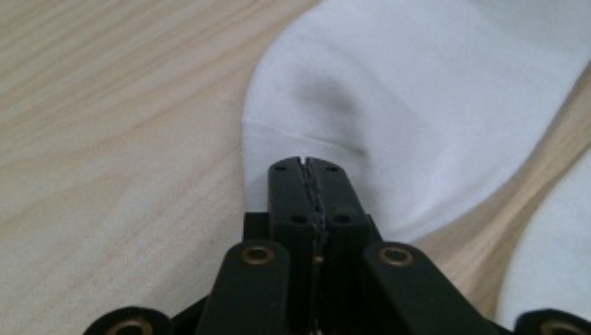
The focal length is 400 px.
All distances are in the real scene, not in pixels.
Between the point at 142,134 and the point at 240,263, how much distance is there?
75 mm

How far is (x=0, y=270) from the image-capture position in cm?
10.4

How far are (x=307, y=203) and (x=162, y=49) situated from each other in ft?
0.30

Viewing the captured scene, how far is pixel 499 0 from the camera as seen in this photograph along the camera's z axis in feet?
0.49

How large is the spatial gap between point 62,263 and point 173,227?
3.2 cm

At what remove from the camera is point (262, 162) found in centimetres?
10.7

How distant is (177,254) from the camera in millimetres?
109

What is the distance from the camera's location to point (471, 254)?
11.3 cm

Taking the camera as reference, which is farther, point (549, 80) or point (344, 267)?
point (549, 80)

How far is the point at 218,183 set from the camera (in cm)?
11.9

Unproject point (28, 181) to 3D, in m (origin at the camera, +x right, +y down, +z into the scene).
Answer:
(-0.081, 0.004, 0.116)

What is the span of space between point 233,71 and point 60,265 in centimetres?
8.0

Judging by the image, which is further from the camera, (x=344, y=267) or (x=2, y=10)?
(x=2, y=10)

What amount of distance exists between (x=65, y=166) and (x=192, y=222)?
4.4cm

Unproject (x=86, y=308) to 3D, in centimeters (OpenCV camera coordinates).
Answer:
(-5.5, 3.7, 10.1)

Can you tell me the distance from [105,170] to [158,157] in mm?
17

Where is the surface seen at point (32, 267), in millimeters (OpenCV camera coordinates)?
(-72, 27, 105)

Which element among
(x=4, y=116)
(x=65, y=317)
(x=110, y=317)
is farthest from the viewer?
(x=4, y=116)

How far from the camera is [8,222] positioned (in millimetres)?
110

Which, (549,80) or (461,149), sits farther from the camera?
(549,80)

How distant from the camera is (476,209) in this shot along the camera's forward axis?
119 millimetres

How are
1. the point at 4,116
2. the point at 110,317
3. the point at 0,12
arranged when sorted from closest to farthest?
the point at 110,317 → the point at 4,116 → the point at 0,12

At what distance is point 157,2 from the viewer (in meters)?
0.15
